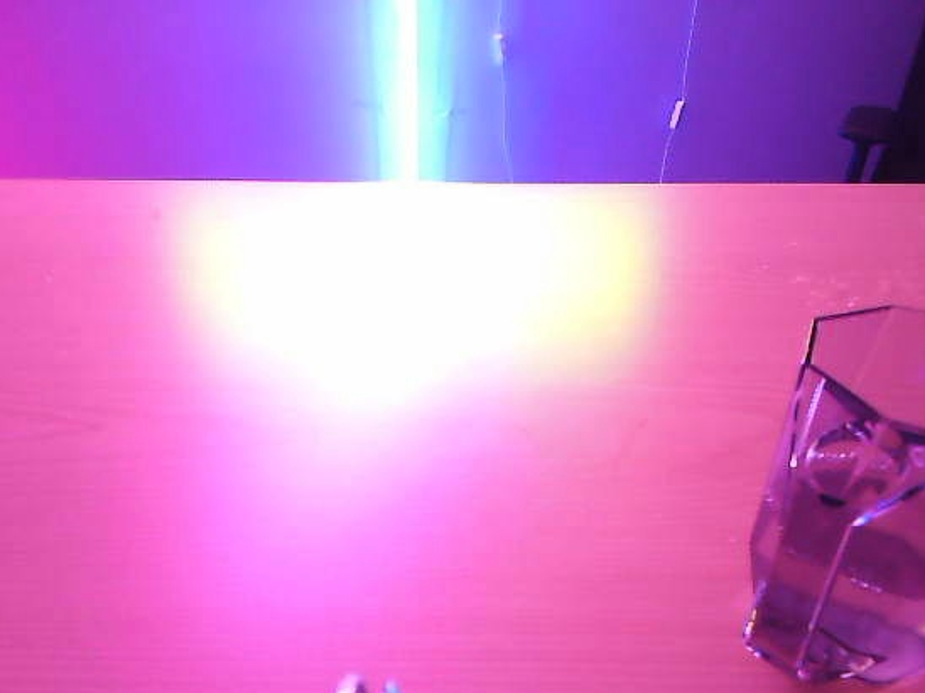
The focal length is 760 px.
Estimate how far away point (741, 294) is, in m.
0.500
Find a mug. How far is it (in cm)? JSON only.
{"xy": [870, 496], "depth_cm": 19.1}
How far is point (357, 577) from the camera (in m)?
0.292
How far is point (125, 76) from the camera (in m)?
1.617
